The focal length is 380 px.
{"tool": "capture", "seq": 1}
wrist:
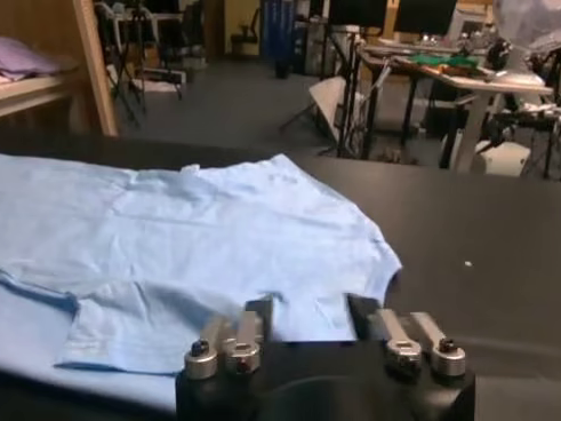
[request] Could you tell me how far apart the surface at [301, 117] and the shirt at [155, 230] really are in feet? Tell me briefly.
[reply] The distance is about 11.6 feet.
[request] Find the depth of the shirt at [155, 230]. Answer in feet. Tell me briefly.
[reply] 1.2 feet, roughly.
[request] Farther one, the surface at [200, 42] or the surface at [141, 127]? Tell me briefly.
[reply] That's the surface at [200, 42].
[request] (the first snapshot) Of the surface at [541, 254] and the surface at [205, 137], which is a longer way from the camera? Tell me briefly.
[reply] The surface at [205, 137] is further away.
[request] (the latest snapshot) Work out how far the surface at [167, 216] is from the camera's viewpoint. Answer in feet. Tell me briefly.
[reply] 1.3 feet from the camera.
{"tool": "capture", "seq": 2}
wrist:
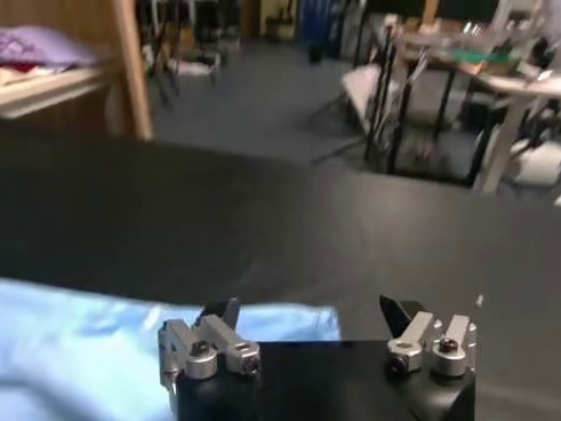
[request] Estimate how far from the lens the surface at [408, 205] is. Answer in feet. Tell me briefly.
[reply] The depth is 1.7 feet.
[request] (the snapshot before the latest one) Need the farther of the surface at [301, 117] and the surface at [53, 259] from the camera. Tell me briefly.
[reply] My answer is the surface at [301, 117].
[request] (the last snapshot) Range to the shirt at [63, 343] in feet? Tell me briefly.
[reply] 0.9 feet or so.
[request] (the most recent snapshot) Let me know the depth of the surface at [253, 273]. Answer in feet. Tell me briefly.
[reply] The surface at [253, 273] sits about 1.2 feet away.
